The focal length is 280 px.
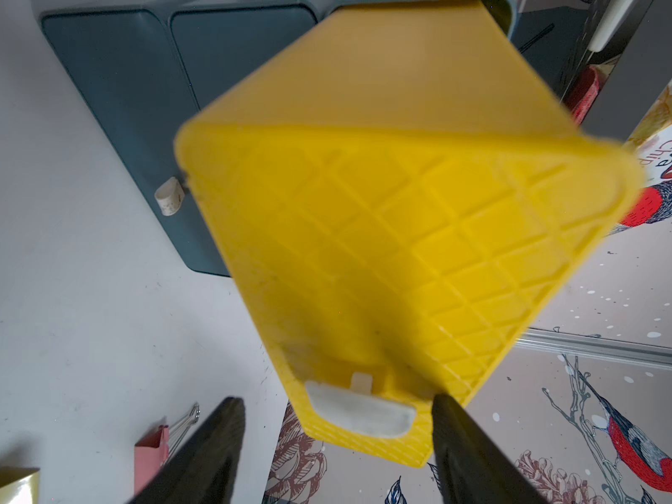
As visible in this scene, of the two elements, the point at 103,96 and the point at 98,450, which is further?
the point at 98,450

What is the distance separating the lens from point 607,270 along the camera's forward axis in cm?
58.0

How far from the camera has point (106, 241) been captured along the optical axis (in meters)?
0.195

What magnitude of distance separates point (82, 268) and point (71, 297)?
0.058ft

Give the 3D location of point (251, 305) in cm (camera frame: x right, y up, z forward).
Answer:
(-2.4, -1.4, 8.0)

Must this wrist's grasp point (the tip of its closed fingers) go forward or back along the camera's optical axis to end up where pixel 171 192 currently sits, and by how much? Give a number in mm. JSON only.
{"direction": "forward", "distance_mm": 93}

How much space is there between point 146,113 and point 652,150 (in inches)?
17.82

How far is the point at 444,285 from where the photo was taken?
0.189 ft

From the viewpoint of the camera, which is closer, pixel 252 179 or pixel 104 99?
pixel 252 179

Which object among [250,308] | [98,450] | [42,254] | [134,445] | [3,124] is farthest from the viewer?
[134,445]

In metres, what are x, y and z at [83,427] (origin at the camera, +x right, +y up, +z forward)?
(-0.170, -0.111, 0.195)

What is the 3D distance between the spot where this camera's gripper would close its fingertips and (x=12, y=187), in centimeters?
18.9

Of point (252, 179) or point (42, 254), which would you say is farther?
point (42, 254)

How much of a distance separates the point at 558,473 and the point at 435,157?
0.853 metres

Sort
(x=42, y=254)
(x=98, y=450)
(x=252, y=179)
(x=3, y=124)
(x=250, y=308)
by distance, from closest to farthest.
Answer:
(x=252, y=179)
(x=250, y=308)
(x=3, y=124)
(x=42, y=254)
(x=98, y=450)

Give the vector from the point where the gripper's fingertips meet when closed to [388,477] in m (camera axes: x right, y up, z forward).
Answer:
(0.114, -0.413, 0.530)

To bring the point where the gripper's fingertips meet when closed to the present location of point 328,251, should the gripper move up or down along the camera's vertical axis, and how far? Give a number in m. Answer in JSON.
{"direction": "up", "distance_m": 0.049}

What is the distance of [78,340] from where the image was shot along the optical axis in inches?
7.28

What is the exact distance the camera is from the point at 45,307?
16.4cm

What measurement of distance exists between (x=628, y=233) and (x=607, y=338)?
0.364m

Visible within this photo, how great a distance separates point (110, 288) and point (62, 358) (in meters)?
0.046

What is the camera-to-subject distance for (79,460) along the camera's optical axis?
0.194m

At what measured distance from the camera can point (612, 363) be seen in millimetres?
722

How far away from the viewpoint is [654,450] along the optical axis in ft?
2.007

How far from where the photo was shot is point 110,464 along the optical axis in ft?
0.716

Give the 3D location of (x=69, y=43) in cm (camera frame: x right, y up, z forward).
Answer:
(-13.9, 10.1, 14.6)

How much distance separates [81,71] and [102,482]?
0.856 ft
